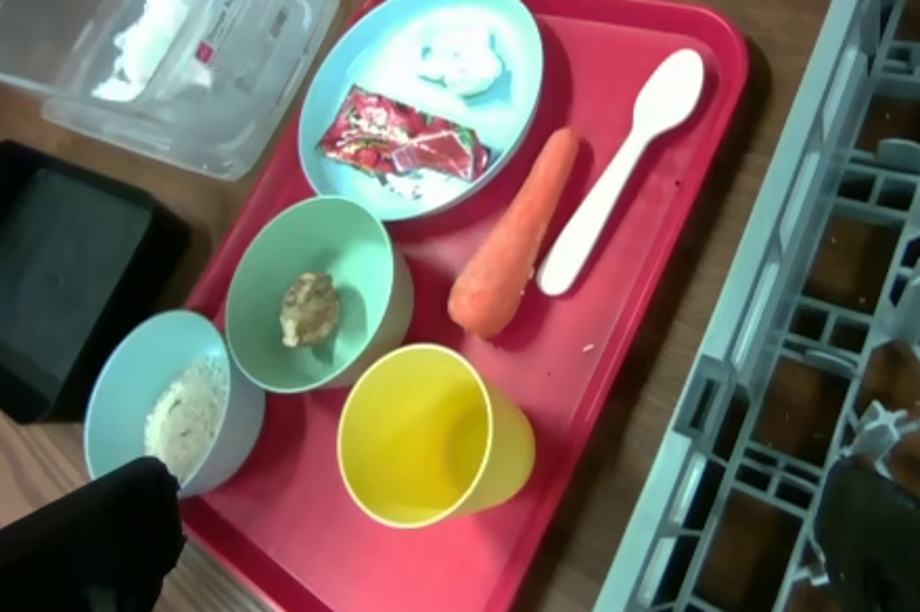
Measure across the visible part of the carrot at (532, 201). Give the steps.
Physical size ≈ 12.8 cm
Edge pixels: (468, 330), (568, 130)
Apparent size = √((568 - 468)² + (330 - 130)²) = 224 px
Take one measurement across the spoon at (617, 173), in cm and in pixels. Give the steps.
Physical size ≈ 16.0 cm
Edge pixels: (540, 289), (698, 53)
Apparent size = √((698 - 540)² + (289 - 53)²) = 284 px
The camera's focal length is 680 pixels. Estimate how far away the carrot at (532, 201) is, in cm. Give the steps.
Distance from the camera = focal length × physical size / apparent size = 680 × 12.8 / 224 = 38.9 cm
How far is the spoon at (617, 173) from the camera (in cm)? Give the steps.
Distance from the camera = focal length × physical size / apparent size = 680 × 16.0 / 284 = 38.3 cm
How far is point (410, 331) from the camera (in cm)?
40.7
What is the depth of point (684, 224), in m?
0.353
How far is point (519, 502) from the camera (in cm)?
34.3
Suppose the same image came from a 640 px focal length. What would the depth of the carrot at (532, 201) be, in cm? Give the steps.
Distance from the camera = focal length × physical size / apparent size = 640 × 12.8 / 224 = 36.6 cm
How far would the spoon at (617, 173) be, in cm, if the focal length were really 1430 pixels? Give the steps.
Distance from the camera = focal length × physical size / apparent size = 1430 × 16.0 / 284 = 80.6 cm
